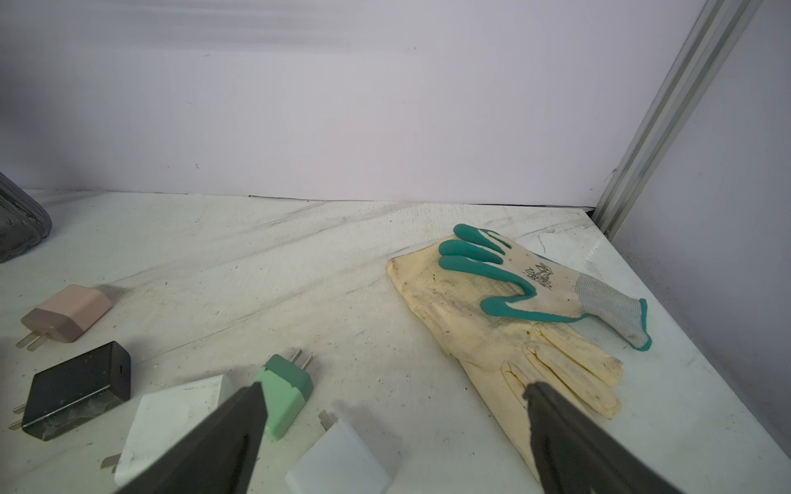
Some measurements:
| fingers to the gloves near (513, 325) forward along the approach axis | 16.6 cm |
| hand lateral shift for the gloves near (513, 325) | 12.9 cm right |
